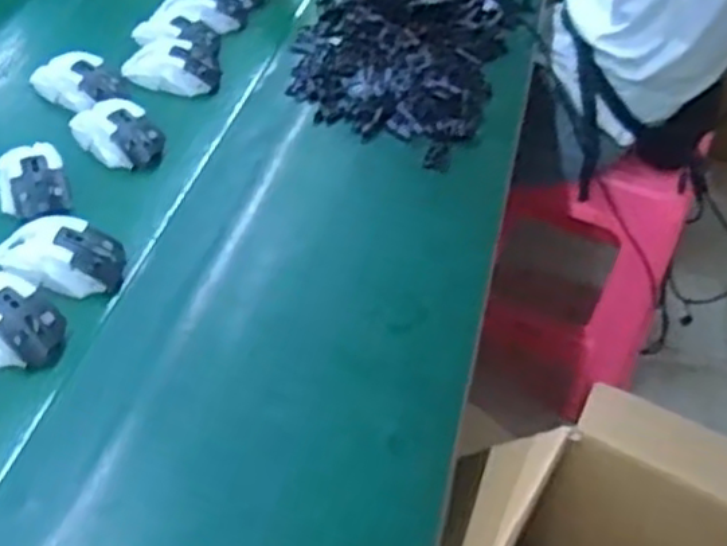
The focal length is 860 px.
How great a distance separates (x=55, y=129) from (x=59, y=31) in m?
0.220

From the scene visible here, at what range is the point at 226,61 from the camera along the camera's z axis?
102.8 centimetres

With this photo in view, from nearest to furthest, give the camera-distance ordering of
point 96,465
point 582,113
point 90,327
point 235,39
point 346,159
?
point 96,465 < point 90,327 < point 346,159 < point 235,39 < point 582,113

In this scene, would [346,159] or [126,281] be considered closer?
[126,281]

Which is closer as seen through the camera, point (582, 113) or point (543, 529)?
point (543, 529)

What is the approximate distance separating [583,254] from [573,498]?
1.030m

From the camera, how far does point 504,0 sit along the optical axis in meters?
1.235

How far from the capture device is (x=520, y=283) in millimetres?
1782

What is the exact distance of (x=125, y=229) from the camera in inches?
30.50

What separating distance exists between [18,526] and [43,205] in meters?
0.330

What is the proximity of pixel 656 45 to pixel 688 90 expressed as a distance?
10.4cm

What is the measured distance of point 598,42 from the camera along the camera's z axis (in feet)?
4.240

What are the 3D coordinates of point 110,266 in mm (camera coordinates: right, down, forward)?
(-223, -6, 727)

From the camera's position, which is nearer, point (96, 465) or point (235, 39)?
point (96, 465)

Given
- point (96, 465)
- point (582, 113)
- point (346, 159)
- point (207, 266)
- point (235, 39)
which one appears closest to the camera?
point (96, 465)

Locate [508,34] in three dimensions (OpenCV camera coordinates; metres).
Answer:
(0.176, -0.307, 1.182)

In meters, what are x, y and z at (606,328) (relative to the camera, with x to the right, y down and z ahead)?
(0.376, 0.092, 1.482)

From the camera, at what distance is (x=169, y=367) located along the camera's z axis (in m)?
0.669

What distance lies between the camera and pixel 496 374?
4.253ft

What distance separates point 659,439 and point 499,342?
58.0cm

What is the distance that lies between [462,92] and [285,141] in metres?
0.222

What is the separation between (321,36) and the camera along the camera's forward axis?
1072 mm

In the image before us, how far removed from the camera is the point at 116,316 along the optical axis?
696mm
